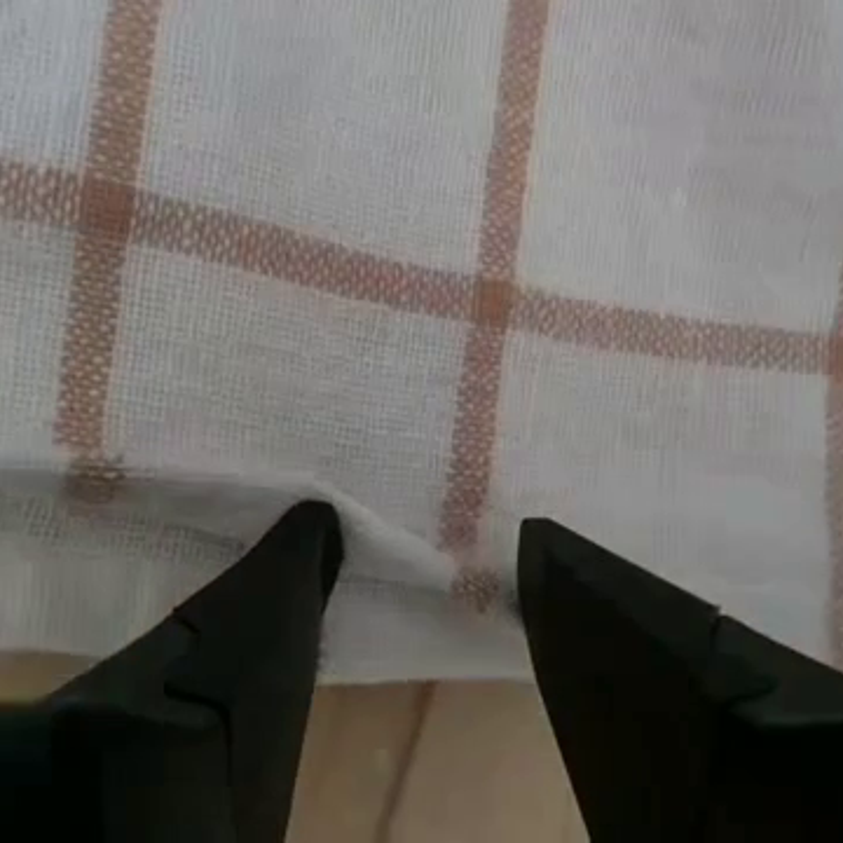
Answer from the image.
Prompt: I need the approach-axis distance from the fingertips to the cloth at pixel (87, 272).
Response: 1.2 centimeters

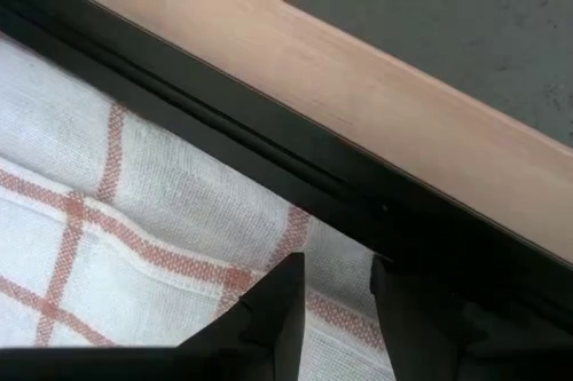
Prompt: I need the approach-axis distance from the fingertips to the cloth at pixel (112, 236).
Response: 1.4 centimeters

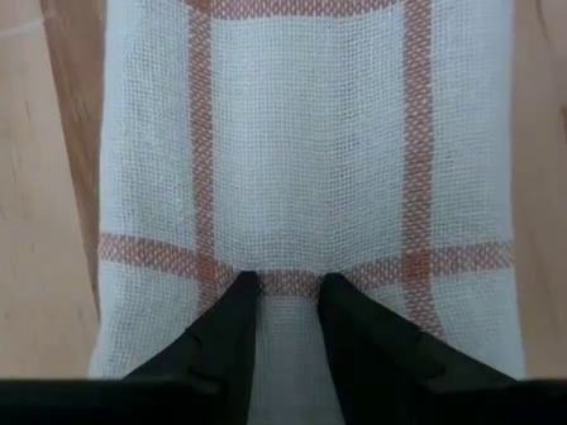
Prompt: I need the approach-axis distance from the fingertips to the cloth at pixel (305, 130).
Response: 1.1 centimeters

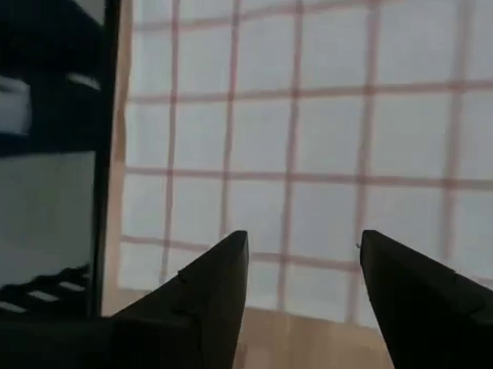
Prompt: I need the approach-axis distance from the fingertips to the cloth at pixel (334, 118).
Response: 15.7 centimeters

